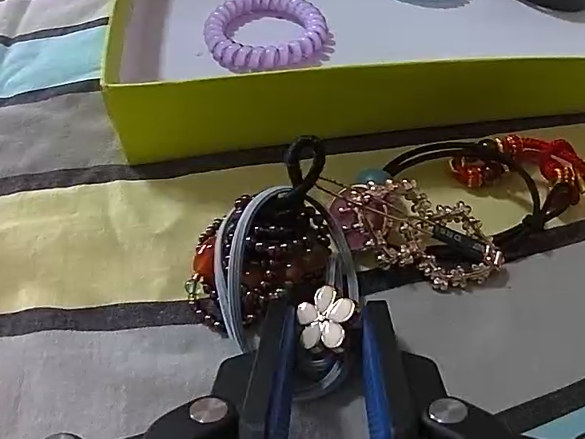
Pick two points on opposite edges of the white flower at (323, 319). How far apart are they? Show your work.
Actual size ~ 1.2 cm
Edges: (297, 309), (343, 327)
Apparent size = sqrt((343 - 297)**2 + (327 - 309)**2) = 49 px
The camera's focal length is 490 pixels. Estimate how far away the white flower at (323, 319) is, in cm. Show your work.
Distance = focal length * actual size / apparent size = 490 * 1.2 / 49 = 12.0 cm
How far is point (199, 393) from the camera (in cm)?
11.5
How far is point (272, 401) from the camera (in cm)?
7.8
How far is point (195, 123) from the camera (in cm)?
14.9
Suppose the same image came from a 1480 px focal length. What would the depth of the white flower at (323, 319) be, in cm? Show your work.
Distance = focal length * actual size / apparent size = 1480 * 1.2 / 49 = 36.2 cm
